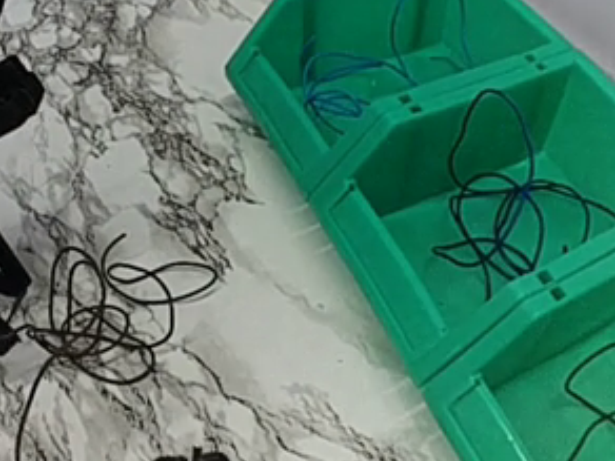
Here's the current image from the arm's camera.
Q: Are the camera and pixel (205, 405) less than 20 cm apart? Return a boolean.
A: False
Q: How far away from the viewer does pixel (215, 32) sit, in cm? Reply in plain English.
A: 52.5 cm or so.
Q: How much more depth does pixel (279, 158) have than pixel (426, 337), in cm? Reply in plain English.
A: Looks like 11.6 cm.
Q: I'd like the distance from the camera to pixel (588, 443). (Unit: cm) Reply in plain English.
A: Estimated at 34.7 cm.
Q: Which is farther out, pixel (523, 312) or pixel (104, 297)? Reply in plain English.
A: Pixel (104, 297) lies farther out.
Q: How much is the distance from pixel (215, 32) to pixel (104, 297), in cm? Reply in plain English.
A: Around 23.8 cm, point to point.
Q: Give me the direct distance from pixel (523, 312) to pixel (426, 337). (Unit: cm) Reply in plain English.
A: It's about 5.2 cm.
